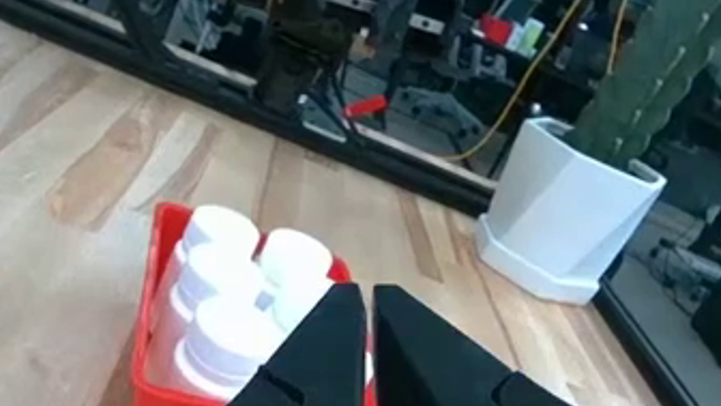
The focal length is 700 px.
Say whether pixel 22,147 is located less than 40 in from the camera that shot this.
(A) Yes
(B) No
(A) Yes

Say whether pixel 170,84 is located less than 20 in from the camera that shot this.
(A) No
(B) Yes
(A) No

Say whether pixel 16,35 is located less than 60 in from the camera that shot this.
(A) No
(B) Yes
(B) Yes

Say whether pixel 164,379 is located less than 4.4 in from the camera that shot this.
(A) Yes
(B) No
(B) No

